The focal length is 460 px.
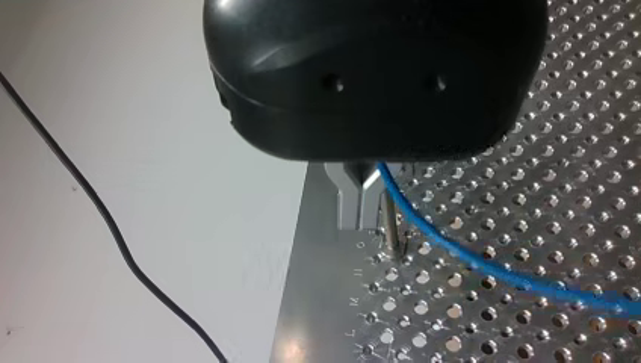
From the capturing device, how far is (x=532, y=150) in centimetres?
32.7

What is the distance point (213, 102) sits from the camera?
42.2cm

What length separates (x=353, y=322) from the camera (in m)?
0.29

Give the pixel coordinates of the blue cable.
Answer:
[469, 257]

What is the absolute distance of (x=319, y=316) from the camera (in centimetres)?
29.9

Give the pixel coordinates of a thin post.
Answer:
(390, 224)

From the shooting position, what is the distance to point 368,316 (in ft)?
0.97

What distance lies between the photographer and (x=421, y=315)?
0.29 m

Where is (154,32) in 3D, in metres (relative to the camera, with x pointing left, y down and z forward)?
(0.181, -0.173, 0.488)

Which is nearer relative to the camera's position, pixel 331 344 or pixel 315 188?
pixel 331 344

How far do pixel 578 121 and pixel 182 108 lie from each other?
0.33 m

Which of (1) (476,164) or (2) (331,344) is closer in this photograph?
(2) (331,344)

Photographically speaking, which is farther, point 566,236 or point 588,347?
point 566,236

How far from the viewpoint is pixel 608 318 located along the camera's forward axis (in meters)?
0.27

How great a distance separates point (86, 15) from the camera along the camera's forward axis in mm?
533

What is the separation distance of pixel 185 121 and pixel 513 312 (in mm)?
310

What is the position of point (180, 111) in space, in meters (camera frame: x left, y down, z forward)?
(0.133, -0.078, 0.424)

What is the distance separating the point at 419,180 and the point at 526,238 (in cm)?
8.1

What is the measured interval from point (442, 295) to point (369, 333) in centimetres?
5.2
